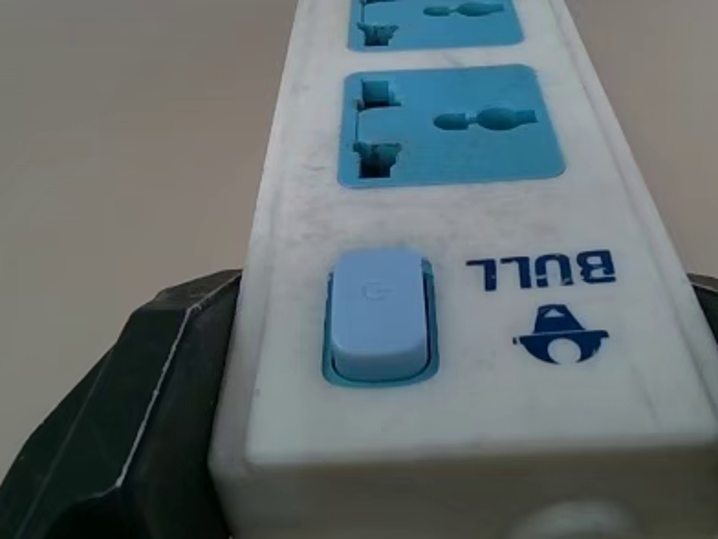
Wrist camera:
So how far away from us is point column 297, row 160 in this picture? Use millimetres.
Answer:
104
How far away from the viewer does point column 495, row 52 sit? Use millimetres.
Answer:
121
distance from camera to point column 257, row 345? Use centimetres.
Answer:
8
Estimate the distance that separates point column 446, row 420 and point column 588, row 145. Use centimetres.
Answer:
5
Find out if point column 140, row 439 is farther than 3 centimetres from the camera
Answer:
yes
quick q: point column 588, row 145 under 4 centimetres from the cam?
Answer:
no
